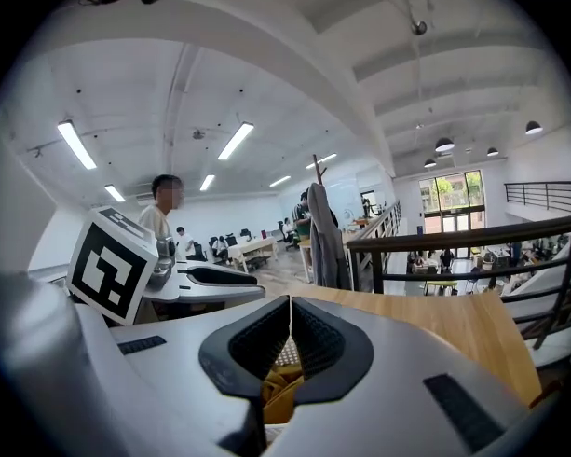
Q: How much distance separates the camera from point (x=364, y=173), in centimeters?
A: 465.0 cm
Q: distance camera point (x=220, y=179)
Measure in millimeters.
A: 5087 mm
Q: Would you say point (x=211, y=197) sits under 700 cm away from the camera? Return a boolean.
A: True
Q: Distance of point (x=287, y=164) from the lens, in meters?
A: 5.739 m
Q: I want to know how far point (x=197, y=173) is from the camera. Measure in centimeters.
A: 417.1 cm
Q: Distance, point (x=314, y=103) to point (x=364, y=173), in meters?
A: 3.269 m
